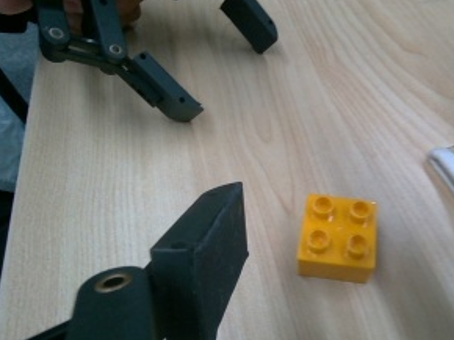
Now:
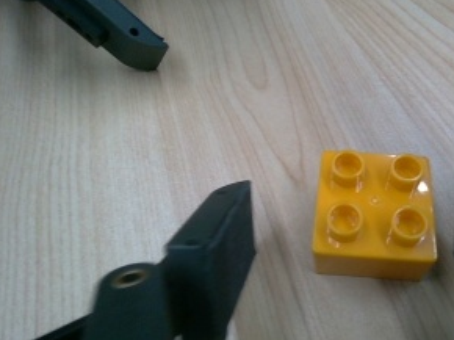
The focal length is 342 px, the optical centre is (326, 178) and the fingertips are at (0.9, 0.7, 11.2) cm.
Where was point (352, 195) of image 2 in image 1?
[325, 224]
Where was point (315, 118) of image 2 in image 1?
[304, 167]
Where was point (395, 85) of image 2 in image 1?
[363, 146]
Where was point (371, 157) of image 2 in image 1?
[339, 200]
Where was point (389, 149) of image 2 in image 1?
[354, 192]
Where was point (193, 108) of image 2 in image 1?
[217, 153]
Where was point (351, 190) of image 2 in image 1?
[324, 221]
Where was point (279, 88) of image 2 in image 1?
[280, 142]
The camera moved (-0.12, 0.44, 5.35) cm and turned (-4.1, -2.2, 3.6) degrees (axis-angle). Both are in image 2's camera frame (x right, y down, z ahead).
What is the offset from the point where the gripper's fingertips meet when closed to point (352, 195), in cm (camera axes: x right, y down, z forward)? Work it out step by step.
In image 1: (325, 224)
Lens distortion: small
Without the rotation = (325, 224) rotated by (4.1, 2.2, -3.6) degrees = (340, 199)
Parallax in x = 340 - 352 = -12 px
Pixels from centre = 340 - 326 = 14 px
Depth = (focal length * move right - pixels from centre * move ahead) / parallax = (342 * (-0.12) - 14 * 5.35) / (-12) = (-41.04 - 74.9) / (-12) = -115.94 / (-12) = 9.7 cm
Right of the camera = (x - centre x) * depth / focal length = (352 - 326) * 9.7 / 342 = 0.7 cm
Down from the camera = (y - centre y) * depth / focal length = (195 - 178) * 9.7 / 342 = 0.5 cm
From the fingertips = (right, down, depth) - fingertips = (0.7, 0.5, 9.7) - (0.9, 0.7, 11.2) = (-0.2, -0.2, -1.5) cm
Is that point where the fingertips would close? yes
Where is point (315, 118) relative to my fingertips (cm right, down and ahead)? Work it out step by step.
In image 1: (304, 167)
Lens distortion: small
Without the rotation = (304, 167) rotated by (4.1, 2.2, -3.6) degrees = (316, 143)
Parallax in y = 143 - 118 = 25 px
Pixels from centre = 143 - 178 = -35 px
Depth = (focal length * move down - pixels from centre * move ahead) / parallax = (342 * 0.44 - (-35) * 5.35) / 25 = (150.48 - (-187.25)) / 25 = 337.73 / 25 = 13.5 cm
Right of the camera = (x - centre x) * depth / focal length = (315 - 326) * 13.5 / 342 = -0.4 cm
Down from the camera = (y - centre y) * depth / focal length = (118 - 178) * 13.5 / 342 = -2.4 cm
From the fingertips = (right, down, depth) - fingertips = (-0.4, -2.4, 13.5) - (0.9, 0.7, 11.2) = (-1.3, -3.1, 2.3) cm
Is that point where the fingertips would close? no
